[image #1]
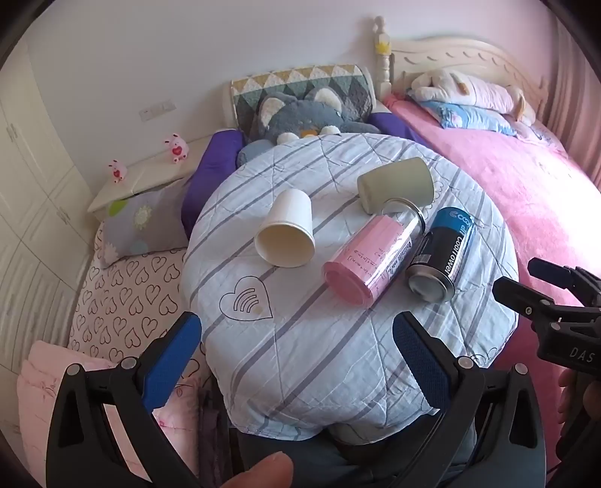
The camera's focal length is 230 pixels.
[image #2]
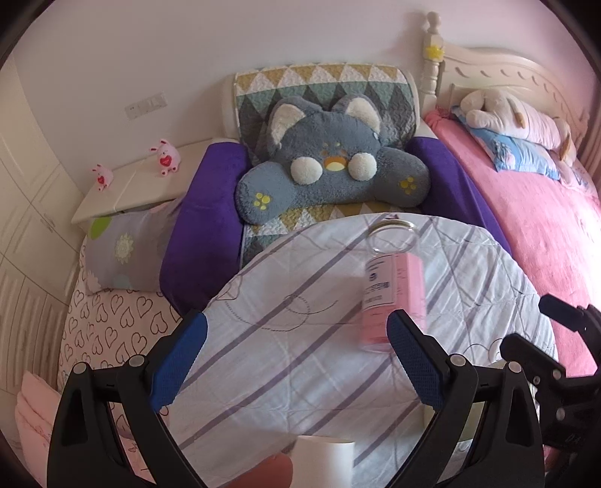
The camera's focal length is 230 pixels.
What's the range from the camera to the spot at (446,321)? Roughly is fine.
23 centimeters
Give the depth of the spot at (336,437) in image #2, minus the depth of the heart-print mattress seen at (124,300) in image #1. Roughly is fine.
-65 centimeters
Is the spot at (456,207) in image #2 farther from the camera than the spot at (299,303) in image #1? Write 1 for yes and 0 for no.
1
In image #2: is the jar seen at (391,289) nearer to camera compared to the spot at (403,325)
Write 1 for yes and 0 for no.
0
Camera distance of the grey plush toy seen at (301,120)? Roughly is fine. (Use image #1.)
88 centimeters
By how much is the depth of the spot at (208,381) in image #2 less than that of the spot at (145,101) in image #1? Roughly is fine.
75 centimeters
